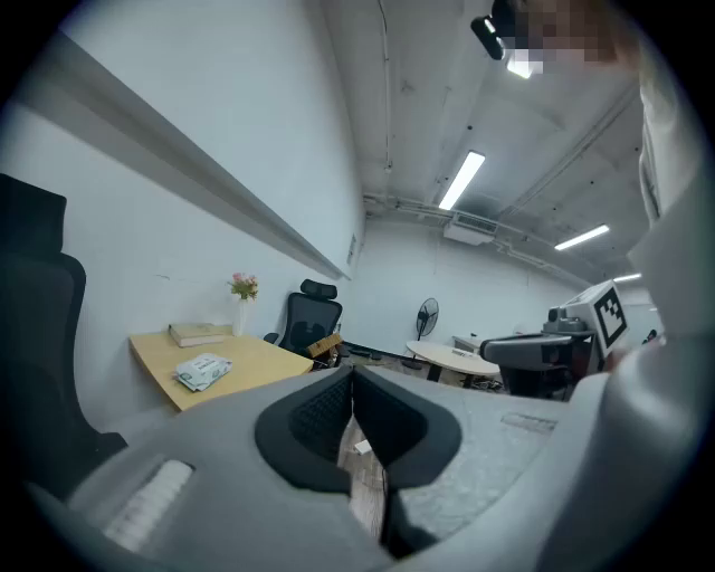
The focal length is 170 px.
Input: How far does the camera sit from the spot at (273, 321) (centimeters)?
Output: 142.3 cm
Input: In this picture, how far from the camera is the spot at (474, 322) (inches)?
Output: 131.4 in
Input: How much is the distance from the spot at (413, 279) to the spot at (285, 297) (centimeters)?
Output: 289.2 cm
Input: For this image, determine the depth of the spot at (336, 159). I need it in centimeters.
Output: 156.5 cm
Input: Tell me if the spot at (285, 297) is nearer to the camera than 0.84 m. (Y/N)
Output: N
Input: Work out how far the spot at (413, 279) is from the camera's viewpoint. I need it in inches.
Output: 144.3 in
